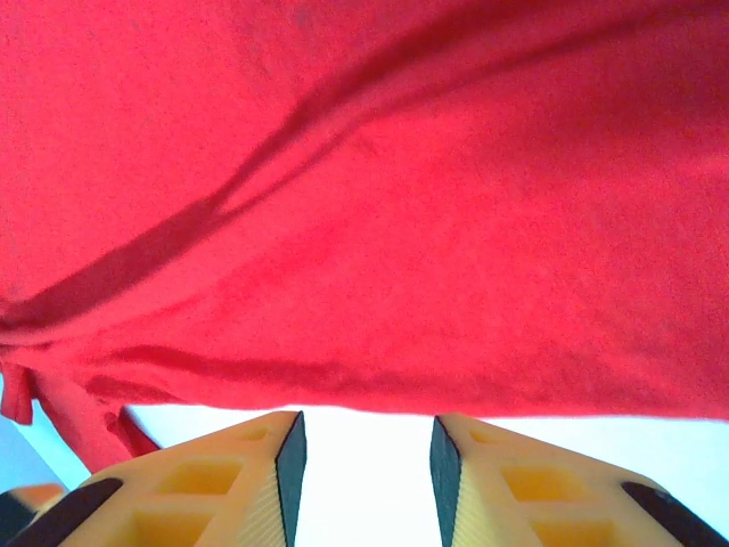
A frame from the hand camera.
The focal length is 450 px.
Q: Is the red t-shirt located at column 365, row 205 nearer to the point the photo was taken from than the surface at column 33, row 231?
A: yes
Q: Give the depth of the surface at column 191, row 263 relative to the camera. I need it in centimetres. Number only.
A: 21.8
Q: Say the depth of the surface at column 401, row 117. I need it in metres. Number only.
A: 0.133
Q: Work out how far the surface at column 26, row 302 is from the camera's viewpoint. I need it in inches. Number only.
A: 13.2
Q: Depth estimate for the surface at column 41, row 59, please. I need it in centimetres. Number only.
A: 20.0
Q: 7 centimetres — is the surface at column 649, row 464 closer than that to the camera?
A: no
